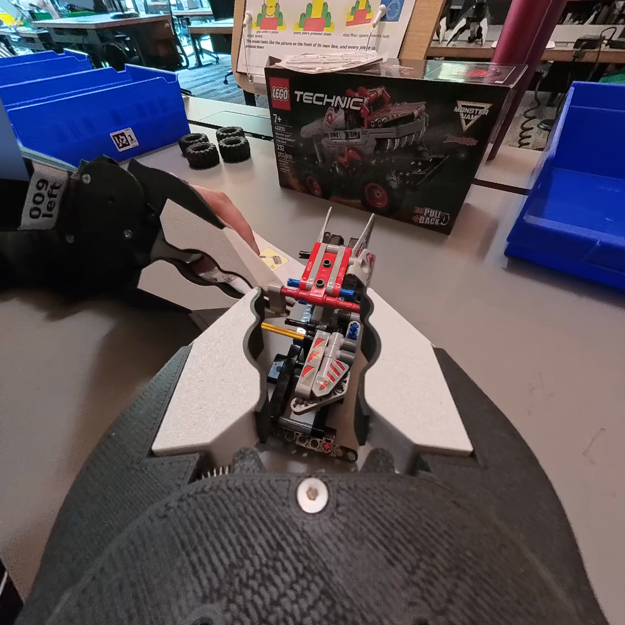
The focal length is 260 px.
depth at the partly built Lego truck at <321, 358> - 5.6 inches
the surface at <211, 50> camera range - 154.9 inches
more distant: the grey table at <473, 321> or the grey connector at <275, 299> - the grey table
